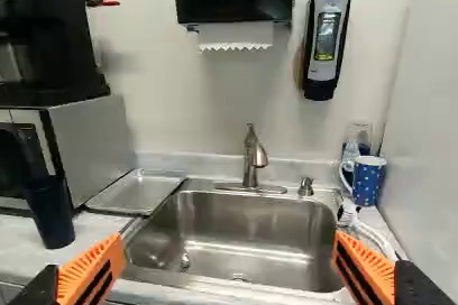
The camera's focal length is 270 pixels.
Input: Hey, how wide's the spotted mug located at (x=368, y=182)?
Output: Around 12.6 cm, I'd say.
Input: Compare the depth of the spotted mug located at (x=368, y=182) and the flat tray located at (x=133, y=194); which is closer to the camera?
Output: Closer: the spotted mug
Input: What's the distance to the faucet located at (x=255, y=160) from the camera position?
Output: 89.9 cm or so.
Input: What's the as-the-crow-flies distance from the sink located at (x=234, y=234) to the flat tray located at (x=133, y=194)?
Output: Roughly 38.6 cm.
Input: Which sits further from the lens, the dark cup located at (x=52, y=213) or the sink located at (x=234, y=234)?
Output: The sink, it's more distant.
